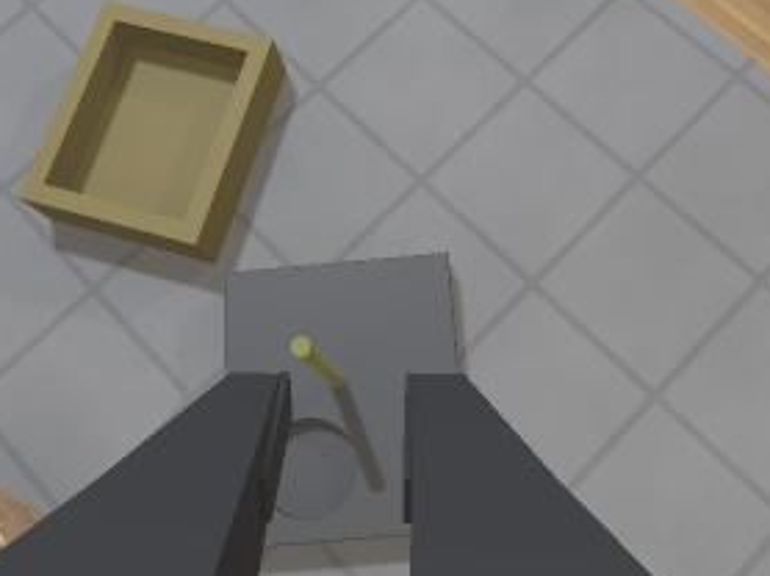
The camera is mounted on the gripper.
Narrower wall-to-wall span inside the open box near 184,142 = 5.0 centimeters
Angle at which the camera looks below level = 75 deg
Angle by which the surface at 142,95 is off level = 0 deg
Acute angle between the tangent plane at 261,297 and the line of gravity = 90 deg
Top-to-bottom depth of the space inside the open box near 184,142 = 1.7 centimeters
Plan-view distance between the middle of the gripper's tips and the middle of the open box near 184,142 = 14.4 centimeters
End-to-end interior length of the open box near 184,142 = 6.3 centimeters
